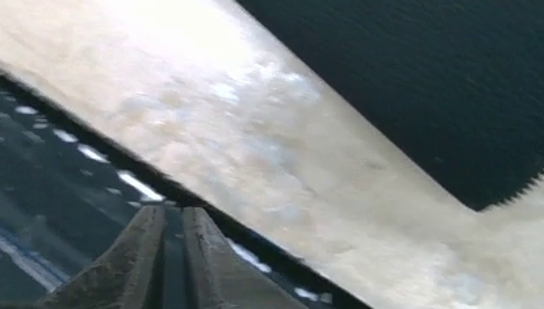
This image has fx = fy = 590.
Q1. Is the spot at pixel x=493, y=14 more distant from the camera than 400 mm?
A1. No.

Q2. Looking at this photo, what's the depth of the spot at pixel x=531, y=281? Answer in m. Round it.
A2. ~0.18 m.

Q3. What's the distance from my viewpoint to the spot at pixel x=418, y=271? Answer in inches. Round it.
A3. ~7 in.

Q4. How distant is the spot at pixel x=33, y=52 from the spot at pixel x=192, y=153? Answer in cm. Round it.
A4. ~8 cm.

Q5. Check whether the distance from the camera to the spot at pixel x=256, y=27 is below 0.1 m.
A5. No.

